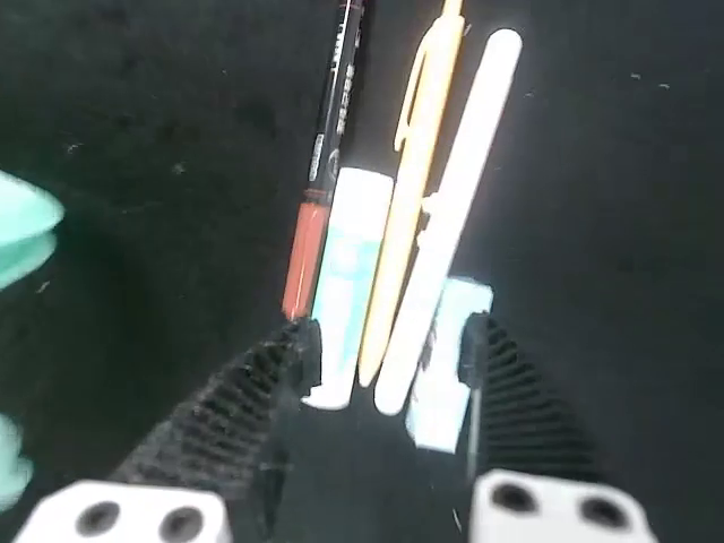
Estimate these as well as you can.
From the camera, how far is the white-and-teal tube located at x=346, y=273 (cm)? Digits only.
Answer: 18.3
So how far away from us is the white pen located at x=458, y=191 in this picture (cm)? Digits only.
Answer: 18.9
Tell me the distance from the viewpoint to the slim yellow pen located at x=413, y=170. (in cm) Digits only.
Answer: 18.9
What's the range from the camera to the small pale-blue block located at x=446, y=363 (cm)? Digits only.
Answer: 19.2
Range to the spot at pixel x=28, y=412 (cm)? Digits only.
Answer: 20.2
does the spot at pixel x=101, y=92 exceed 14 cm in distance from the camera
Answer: Yep.
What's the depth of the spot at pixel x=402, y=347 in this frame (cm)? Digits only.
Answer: 19.5
